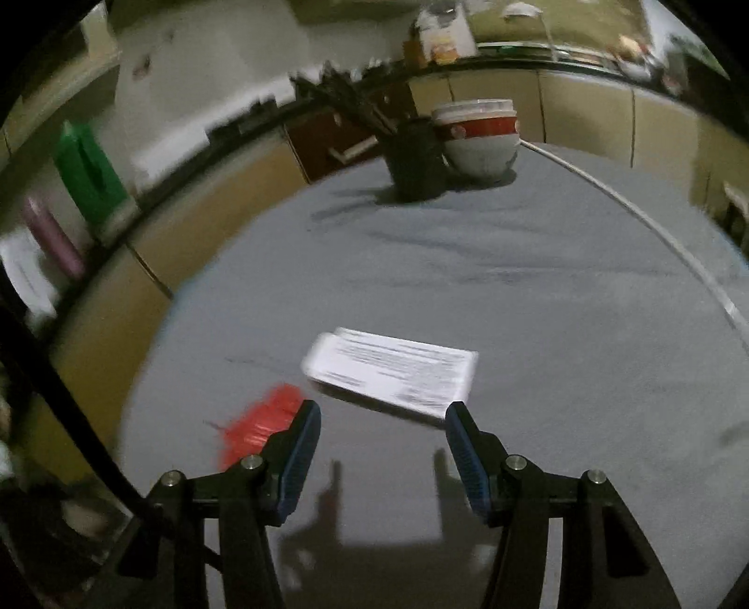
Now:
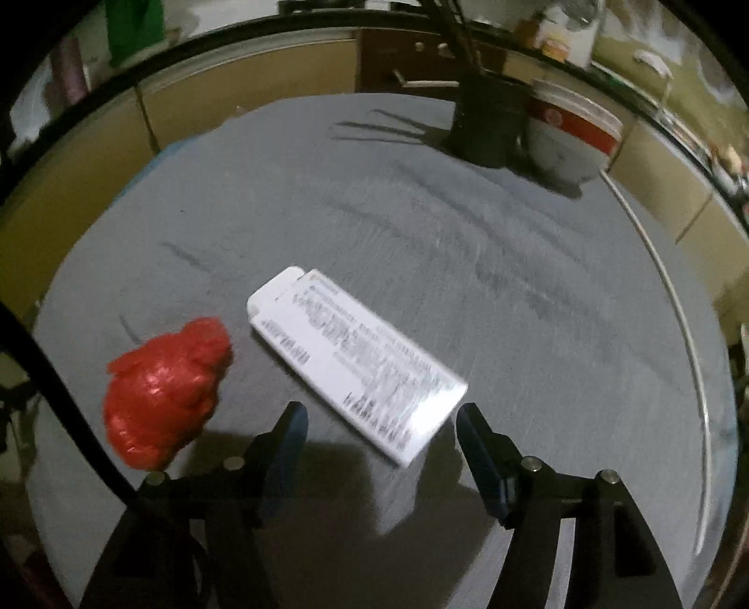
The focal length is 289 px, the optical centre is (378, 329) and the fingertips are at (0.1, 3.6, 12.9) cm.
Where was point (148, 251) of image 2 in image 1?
[205, 368]
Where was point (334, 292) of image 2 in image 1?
[359, 336]
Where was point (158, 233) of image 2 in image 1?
[208, 353]
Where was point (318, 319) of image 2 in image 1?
[357, 356]
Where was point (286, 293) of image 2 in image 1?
[325, 350]
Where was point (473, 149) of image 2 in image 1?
[416, 189]
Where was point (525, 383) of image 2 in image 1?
[521, 334]
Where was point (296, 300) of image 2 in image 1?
[334, 350]
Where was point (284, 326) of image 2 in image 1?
[334, 370]
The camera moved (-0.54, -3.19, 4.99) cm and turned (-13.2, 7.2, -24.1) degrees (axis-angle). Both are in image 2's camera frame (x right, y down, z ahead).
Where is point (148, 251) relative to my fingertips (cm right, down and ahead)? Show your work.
Same point in image 1: (205, 368)
Lens distortion: too large to triangulate
Estimated depth ≈ 17.5 cm
Right of the camera ≈ -19.0 cm
Down from the camera ≈ -6.5 cm
Offset = (right, down, depth) − fingertips = (-19.0, -6.5, 17.5) − (0.1, 3.6, 12.9) = (-19.1, -10.1, 4.6) cm
Would the fingertips close on that exact spot? no
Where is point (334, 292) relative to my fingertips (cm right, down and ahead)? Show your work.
Same point in image 1: (359, 336)
Lens distortion: small
With the camera's turn undone = (359, 336) rotated by (13.2, -7.2, 24.1) degrees = (335, 253)
Shift in y = 253 − 292 = -39 px
Pixels from centre = 253 − 329 = -76 px
Depth = (focal length × move down − pixels from centre × move ahead) / shift = (289 × (-3.19) − (-76) × 4.99) / (-39) = (-921.91 − (-379.24)) / (-39) = -542.67 / (-39) = 13.9 cm
Right of the camera = (x − centre x) × depth / focal length = (334 − 378) × 13.9 / 289 = -2.1 cm
Down from the camera = (y − centre y) × depth / focal length = (292 − 329) × 13.9 / 289 = -1.8 cm
Offset = (right, down, depth) − fingertips = (-2.1, -1.8, 13.9) − (0.1, 3.6, 12.9) = (-2.2, -5.4, 1.0) cm
Would the fingertips close on that exact spot? no
